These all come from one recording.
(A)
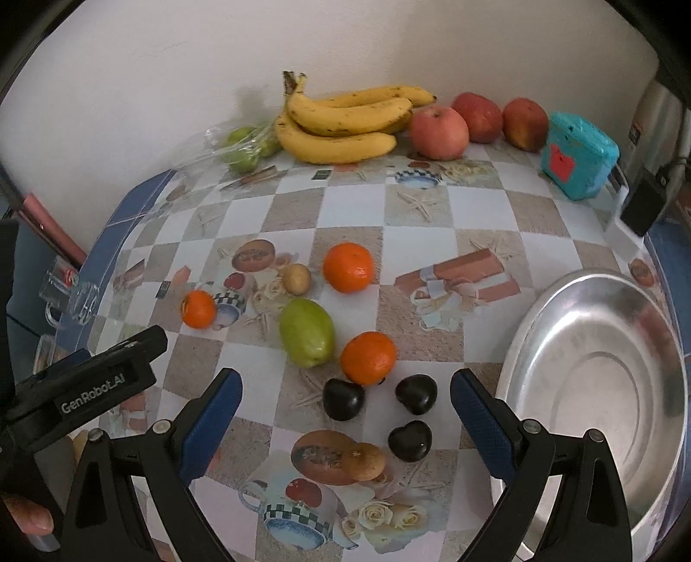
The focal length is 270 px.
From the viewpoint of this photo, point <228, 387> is 3.8 inches away.
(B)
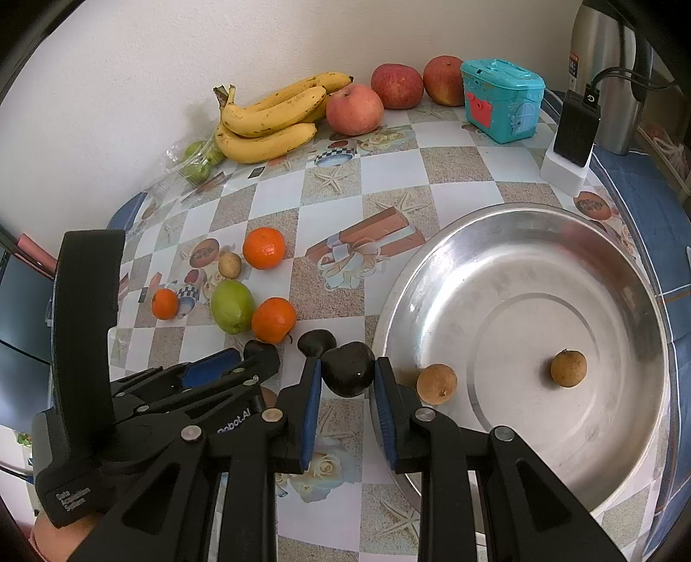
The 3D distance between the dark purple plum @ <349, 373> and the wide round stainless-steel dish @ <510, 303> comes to 5.2 inches.
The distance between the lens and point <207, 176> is 14.5 inches.
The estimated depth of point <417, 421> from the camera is 2.9 inches.
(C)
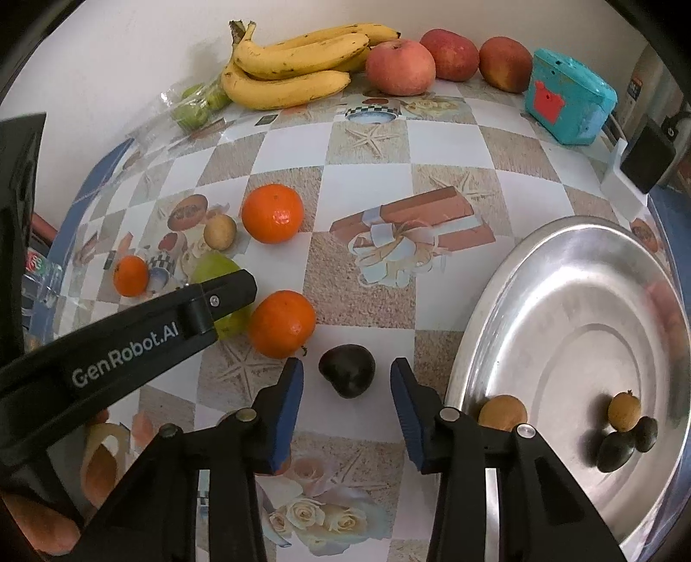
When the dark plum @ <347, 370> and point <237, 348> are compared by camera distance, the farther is point <237, 348>.
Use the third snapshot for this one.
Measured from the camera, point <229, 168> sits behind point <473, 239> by 2.5 inches.
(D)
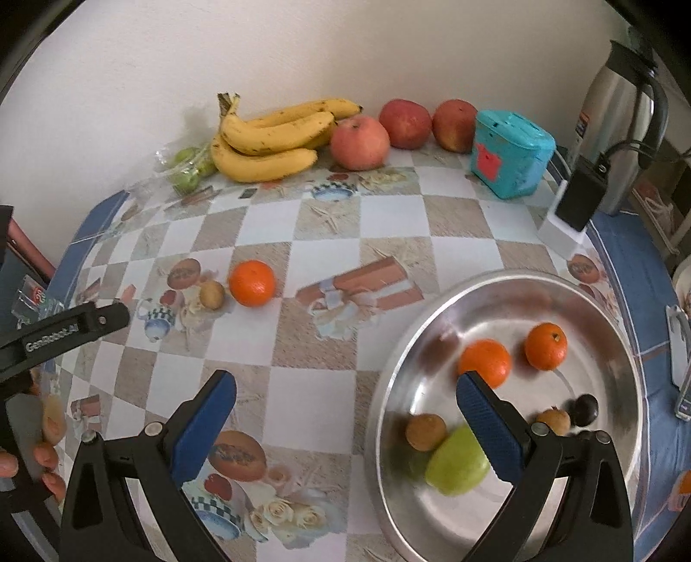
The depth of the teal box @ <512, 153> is 7.8 inches.
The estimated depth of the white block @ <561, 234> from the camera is 7.6 inches.
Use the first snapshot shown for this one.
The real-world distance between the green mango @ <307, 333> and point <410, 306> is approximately 3.2 inches.
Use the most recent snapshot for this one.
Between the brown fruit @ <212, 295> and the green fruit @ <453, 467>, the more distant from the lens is the brown fruit.
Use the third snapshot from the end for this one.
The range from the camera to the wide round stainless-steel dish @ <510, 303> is 6.5 inches.
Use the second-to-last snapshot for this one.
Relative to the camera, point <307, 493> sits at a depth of 4.6 inches.
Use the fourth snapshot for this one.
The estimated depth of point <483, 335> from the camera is 7.1 inches.
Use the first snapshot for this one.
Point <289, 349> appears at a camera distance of 6.8 inches.
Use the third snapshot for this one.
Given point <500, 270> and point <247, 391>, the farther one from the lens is point <247, 391>.
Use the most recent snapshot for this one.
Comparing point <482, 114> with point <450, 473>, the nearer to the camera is point <450, 473>.
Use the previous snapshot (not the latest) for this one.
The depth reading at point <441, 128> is 7.2 inches.
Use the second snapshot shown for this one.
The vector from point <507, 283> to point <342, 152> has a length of 9.1 inches.
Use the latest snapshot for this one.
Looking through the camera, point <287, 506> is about 5.5 inches away.
